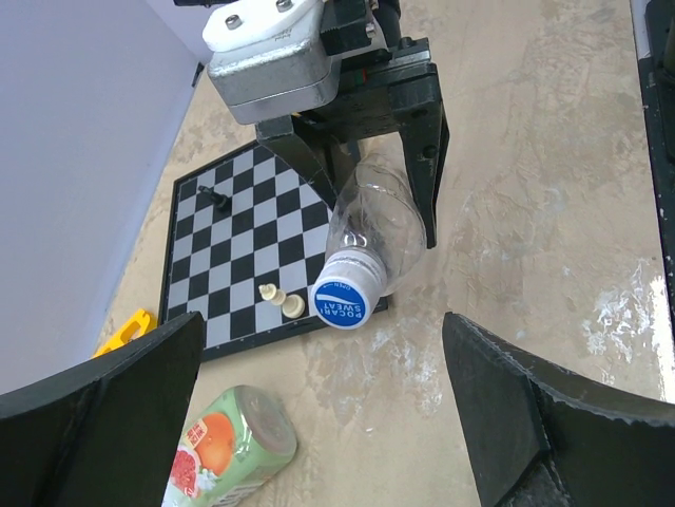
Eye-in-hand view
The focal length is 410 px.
1. Would the chessboard near (266,235) be to the right of the fingers in this picture?
no
2. Are the jaws located right of the bottle cap near (348,289) in this frame?
no
3. To get to the chessboard near (266,235), which way along the depth axis does the bottle cap near (348,289) move, closer to the camera or farther from it?
farther
